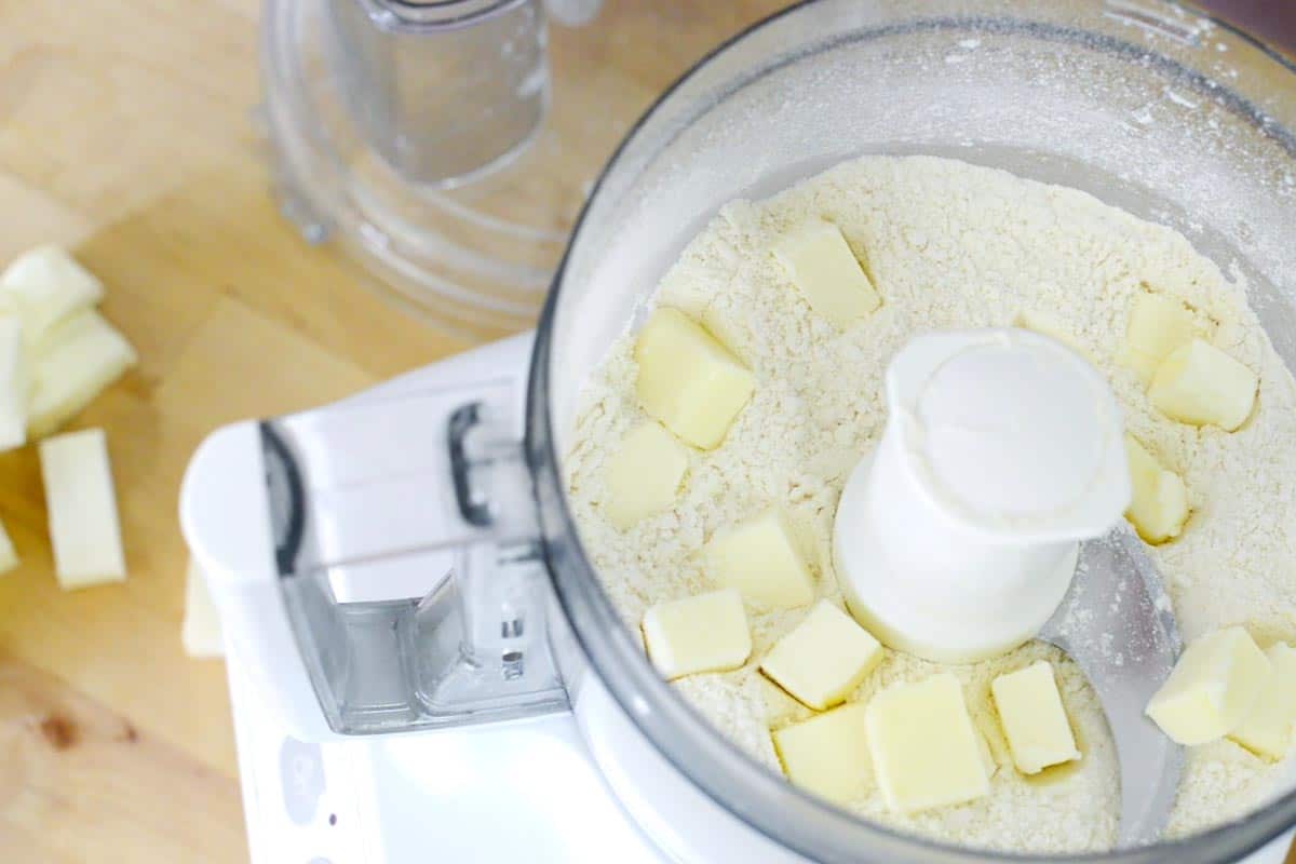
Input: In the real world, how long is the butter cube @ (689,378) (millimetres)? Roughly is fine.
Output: It's about 29 millimeters long.
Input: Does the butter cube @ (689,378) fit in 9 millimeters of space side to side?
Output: No
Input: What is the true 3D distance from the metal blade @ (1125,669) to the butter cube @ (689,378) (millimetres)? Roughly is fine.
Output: ~103 millimeters
